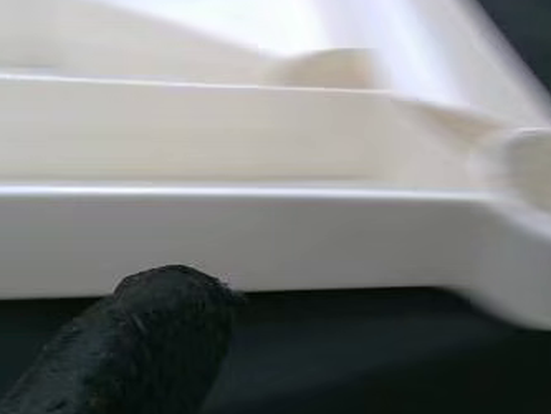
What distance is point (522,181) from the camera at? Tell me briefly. 0.189 metres, roughly.
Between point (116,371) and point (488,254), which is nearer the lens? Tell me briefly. Point (116,371), it seems.
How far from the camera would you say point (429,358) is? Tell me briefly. About 0.176 metres from the camera.
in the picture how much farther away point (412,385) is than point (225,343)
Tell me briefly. My estimate is 0.074 metres.
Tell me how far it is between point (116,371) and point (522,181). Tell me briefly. About 0.150 metres apart.
